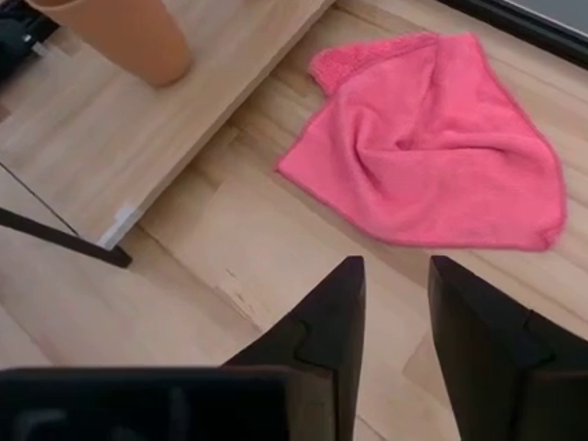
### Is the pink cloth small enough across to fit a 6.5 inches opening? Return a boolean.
false

